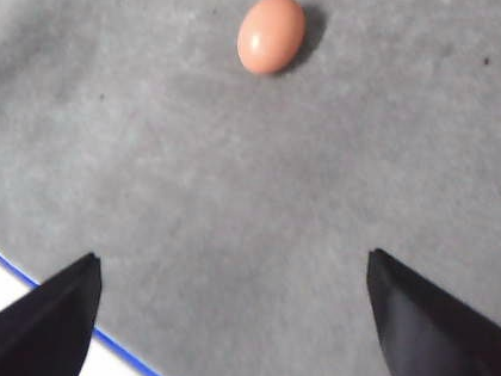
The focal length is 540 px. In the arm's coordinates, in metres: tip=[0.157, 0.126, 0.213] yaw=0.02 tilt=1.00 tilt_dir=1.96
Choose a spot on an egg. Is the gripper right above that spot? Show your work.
Egg: pixel (271, 32)
Spot straight below the gripper: (420, 373)
Offset right in the picture ≈ -0.054 m
Offset up in the picture ≈ 0.208 m
Picture right, in the arm's axes = (cos(yaw), sin(yaw)) = (cos(0.02), sin(0.02)) = (1.000, 0.020)
Picture up, in the arm's axes = (-sin(yaw), cos(yaw)) = (-0.020, 1.000)
Move = offset right · picture right + offset up · picture up = -0.054 · (1.000, 0.020) + 0.208 · (-0.020, 1.000) = (-0.058, 0.207) m
Target = tip + move = (0.157, 0.126) + (-0.058, 0.207) = (0.099, 0.333) m
Length of the move = √((-0.058)² + 0.207²) = 0.215 m
Lined up (within 0.02 m)? 0.215 ≥ 0.02, so no
